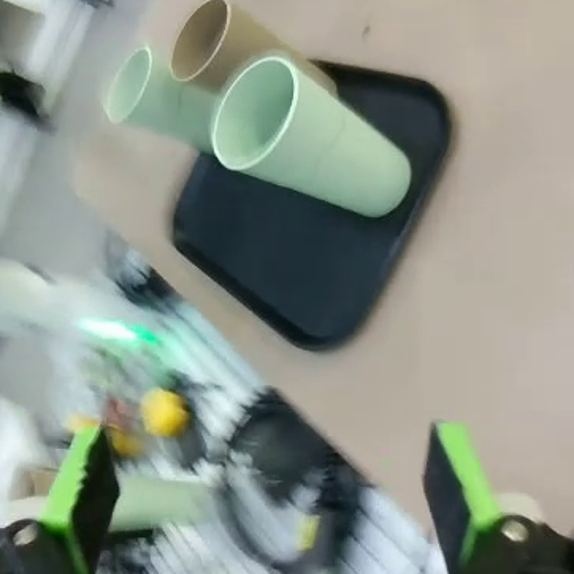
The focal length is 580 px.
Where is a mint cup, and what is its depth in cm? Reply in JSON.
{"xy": [286, 132], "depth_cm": 36.9}
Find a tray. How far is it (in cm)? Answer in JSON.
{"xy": [306, 262], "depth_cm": 54.4}
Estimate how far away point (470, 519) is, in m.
0.10
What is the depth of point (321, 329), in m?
0.51
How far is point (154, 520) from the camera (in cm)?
71.6
